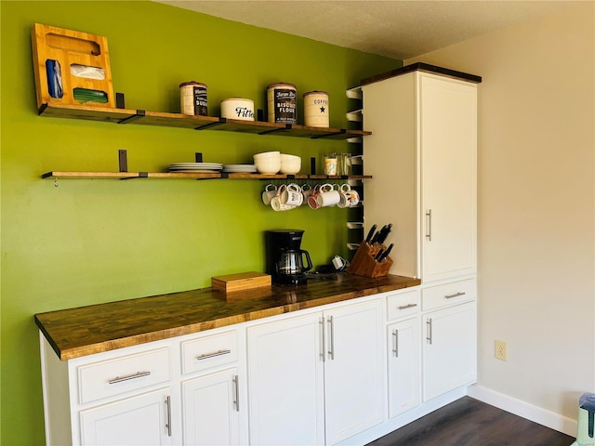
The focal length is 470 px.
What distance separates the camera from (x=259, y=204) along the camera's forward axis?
2.71m

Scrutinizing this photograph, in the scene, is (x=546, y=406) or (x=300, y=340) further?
(x=546, y=406)

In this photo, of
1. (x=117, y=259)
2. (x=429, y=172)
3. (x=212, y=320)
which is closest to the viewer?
(x=212, y=320)

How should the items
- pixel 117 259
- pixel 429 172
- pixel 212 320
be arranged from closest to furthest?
pixel 212 320
pixel 117 259
pixel 429 172

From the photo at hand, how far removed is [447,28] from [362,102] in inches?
26.8

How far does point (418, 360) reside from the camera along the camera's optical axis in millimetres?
2688

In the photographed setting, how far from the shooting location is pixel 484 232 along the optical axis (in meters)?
2.93

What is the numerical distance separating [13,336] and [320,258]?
5.55 feet

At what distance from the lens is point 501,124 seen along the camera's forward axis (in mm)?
2807

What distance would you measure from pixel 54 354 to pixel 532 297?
96.9 inches

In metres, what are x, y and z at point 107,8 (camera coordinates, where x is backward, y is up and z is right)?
(-2.21, 1.00, -0.89)

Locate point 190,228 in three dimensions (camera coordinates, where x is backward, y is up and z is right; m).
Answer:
(-2.48, -0.03, -0.56)

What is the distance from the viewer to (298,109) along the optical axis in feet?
9.36

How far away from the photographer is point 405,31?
279 centimetres

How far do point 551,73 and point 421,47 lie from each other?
0.85 meters

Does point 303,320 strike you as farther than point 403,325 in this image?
No

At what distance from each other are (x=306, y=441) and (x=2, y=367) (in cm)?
138

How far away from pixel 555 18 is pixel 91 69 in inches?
93.4

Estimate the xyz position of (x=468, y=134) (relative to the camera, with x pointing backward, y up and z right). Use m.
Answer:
(-2.87, 0.54, 1.04)

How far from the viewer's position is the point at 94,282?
2.21 m

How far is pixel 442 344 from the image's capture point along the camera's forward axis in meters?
2.80

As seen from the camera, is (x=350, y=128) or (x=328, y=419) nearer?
(x=328, y=419)

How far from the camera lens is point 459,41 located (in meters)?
2.98
